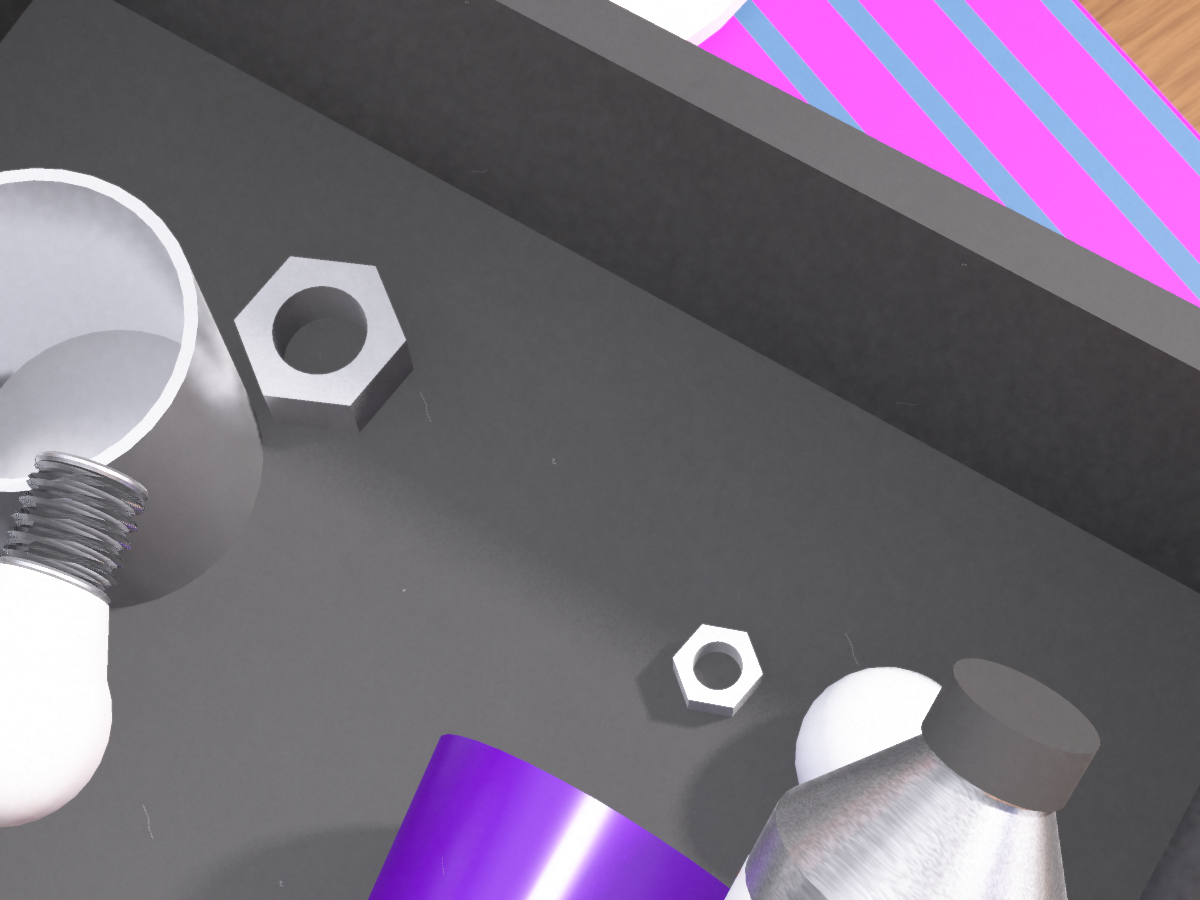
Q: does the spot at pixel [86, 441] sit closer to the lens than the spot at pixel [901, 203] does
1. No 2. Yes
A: 1
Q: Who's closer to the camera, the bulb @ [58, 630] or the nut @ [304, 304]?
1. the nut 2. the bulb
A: 2
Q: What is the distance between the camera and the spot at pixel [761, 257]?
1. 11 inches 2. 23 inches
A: 2
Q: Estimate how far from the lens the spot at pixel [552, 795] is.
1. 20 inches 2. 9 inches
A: 1
